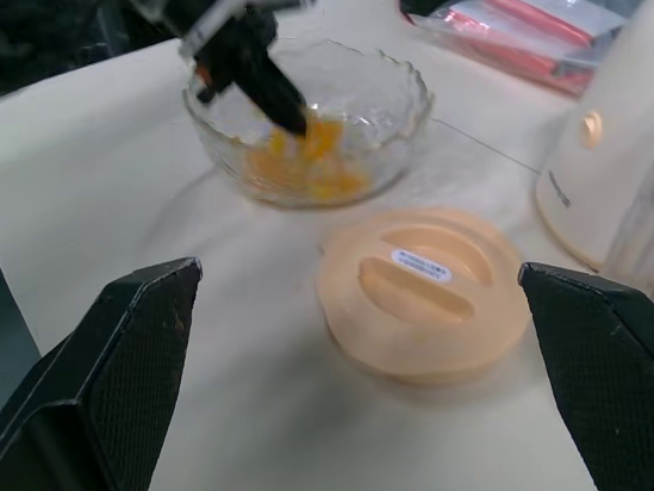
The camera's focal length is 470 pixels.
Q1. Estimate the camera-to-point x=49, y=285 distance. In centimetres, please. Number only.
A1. 32.0

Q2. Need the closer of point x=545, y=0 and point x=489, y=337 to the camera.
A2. point x=489, y=337

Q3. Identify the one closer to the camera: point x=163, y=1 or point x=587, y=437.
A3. point x=587, y=437

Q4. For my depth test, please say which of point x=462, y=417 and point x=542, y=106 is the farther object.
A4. point x=542, y=106

